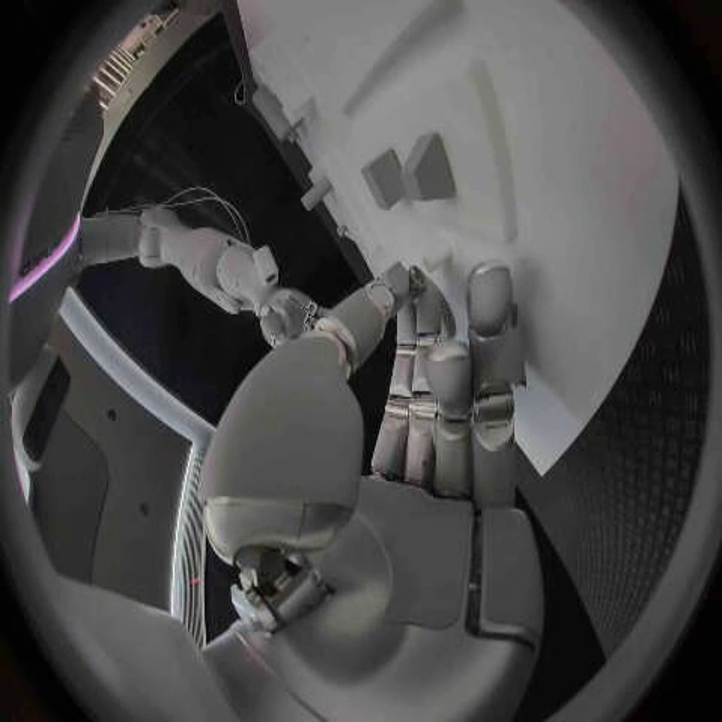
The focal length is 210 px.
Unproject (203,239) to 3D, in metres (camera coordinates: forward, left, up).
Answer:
(0.306, 0.317, 0.193)

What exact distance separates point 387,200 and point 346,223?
184mm

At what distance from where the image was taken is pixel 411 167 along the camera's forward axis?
6.0 cm

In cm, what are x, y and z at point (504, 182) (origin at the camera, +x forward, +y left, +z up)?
(4.9, -4.7, 4.8)

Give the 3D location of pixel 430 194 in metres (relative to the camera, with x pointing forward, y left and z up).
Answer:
(0.064, -0.025, 0.049)

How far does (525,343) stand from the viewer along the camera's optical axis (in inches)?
3.60

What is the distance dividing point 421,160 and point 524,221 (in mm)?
41

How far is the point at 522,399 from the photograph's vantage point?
118 mm

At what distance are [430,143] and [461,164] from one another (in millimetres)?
12

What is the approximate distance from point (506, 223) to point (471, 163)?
0.068 ft

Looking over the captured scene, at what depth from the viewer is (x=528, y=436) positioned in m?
0.130

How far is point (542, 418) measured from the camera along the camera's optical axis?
104 millimetres

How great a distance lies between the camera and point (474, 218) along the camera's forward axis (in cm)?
6.6

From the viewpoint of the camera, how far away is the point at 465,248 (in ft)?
0.317

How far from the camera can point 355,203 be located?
0.191 meters

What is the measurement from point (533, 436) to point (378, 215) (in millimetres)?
202

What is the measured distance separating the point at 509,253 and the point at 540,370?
56 millimetres

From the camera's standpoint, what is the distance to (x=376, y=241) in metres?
0.221
